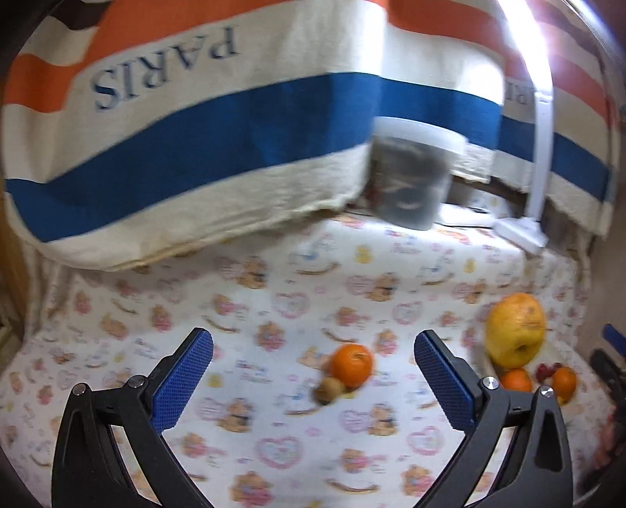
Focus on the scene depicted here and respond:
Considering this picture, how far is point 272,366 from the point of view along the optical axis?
9.12 inches

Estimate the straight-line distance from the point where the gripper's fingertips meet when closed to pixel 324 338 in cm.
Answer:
13.6

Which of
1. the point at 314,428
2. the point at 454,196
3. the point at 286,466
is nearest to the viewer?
the point at 286,466

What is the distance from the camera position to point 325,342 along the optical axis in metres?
0.256

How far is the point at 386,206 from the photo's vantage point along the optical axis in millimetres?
234

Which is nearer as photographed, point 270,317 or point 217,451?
point 217,451

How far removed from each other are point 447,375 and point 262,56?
0.707 feet

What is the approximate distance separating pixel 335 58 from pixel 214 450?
318mm

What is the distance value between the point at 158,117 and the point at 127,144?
1.27 inches

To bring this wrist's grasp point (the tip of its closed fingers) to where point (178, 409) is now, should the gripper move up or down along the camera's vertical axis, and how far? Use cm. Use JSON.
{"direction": "down", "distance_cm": 2.1}

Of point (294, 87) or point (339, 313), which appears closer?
point (294, 87)

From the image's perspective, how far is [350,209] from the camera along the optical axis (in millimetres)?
247

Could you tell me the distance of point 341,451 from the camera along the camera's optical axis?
0.152 m

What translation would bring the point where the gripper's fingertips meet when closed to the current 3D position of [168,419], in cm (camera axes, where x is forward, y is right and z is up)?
(-7.2, -5.0, -2.1)

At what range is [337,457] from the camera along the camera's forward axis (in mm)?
147

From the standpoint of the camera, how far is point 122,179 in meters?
0.137

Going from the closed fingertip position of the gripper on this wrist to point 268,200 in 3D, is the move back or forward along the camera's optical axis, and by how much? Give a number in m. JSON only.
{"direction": "forward", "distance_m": 0.038}

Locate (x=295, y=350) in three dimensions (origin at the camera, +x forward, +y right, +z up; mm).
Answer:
(249, -18, -98)

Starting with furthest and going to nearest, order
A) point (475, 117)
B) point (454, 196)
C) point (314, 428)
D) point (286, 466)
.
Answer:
1. point (454, 196)
2. point (475, 117)
3. point (314, 428)
4. point (286, 466)

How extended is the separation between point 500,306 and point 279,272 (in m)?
0.254

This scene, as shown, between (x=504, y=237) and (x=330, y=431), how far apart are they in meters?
0.325

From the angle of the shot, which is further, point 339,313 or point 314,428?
point 339,313

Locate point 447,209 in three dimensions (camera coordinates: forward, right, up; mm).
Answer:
(262, 170, 64)

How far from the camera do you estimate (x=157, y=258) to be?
0.533ft

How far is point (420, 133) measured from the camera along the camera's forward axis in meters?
0.177

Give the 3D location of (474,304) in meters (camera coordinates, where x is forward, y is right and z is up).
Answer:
(0.257, 0.212, -0.057)

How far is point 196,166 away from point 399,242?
7.39 inches
